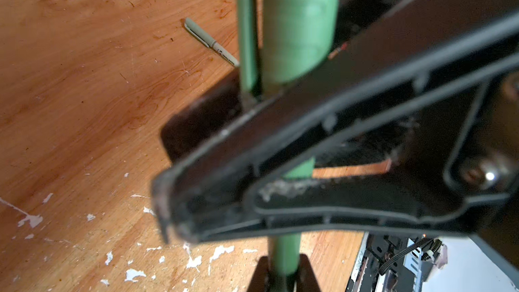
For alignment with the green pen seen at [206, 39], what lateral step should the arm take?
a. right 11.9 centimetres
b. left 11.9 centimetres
b
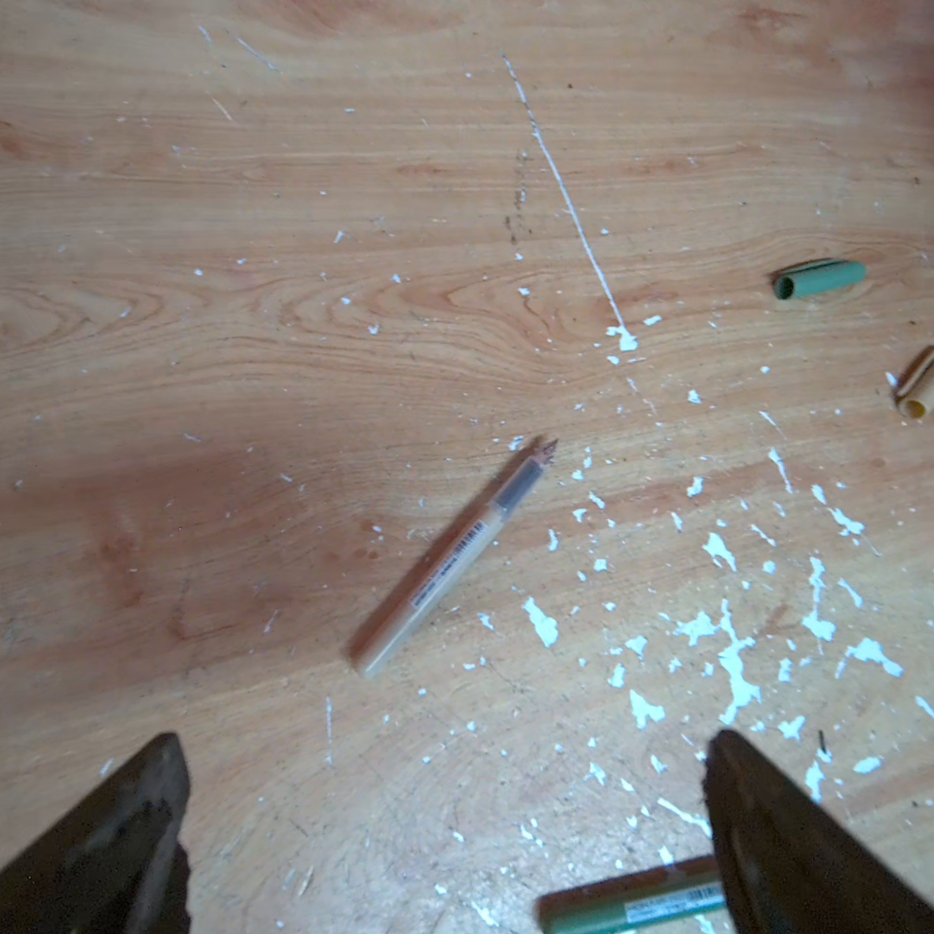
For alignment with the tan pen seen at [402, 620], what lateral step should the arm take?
Left 1.4 centimetres
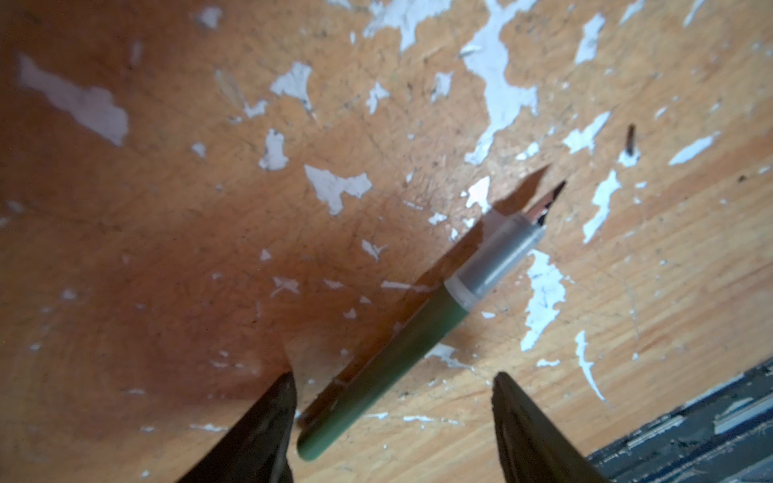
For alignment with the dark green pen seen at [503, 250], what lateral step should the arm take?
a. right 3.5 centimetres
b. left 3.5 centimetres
a
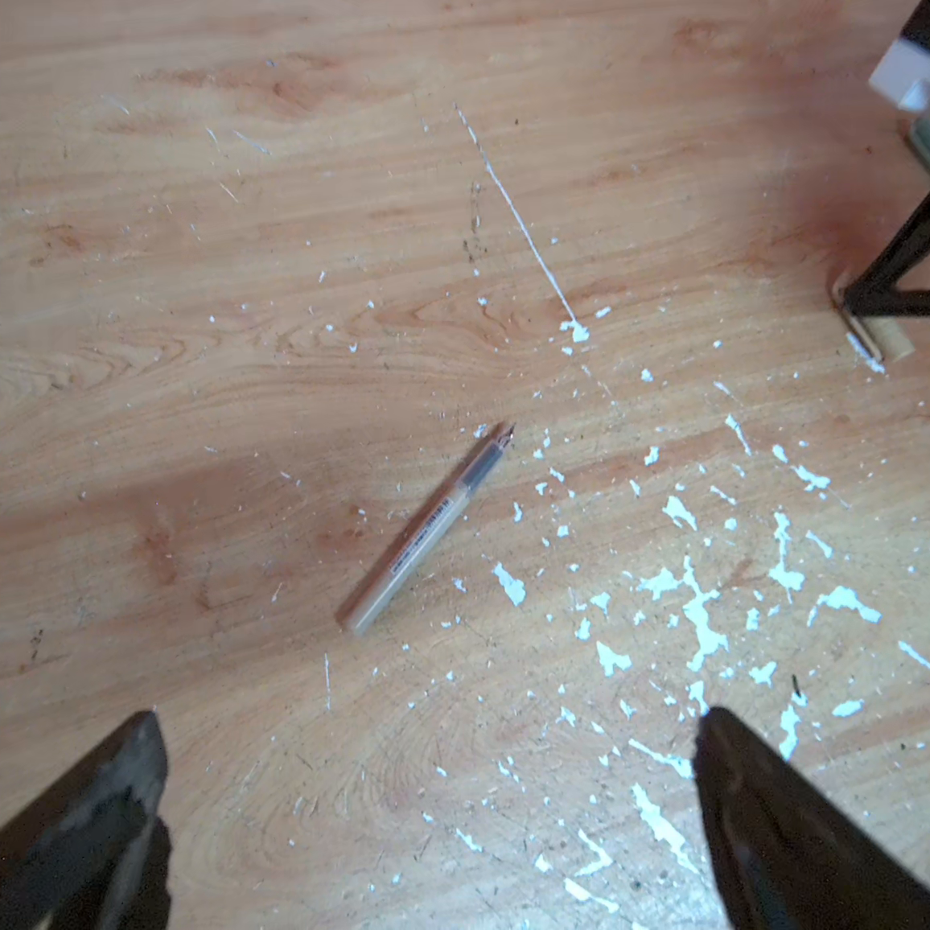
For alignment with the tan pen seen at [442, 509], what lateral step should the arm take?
Right 1.1 centimetres
